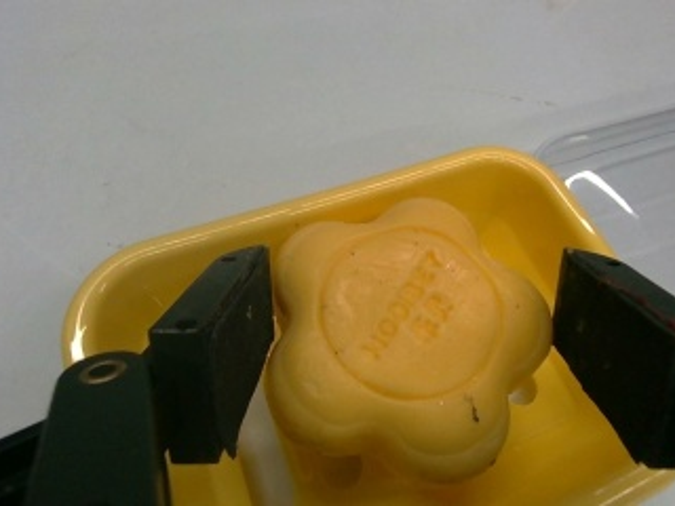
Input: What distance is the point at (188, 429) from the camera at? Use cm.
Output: 7.3
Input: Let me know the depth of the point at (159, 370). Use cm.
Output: 7.1
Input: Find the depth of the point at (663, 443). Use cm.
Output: 7.1
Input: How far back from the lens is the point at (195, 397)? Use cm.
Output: 7.2
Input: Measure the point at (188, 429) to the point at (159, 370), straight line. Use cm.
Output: 1.1
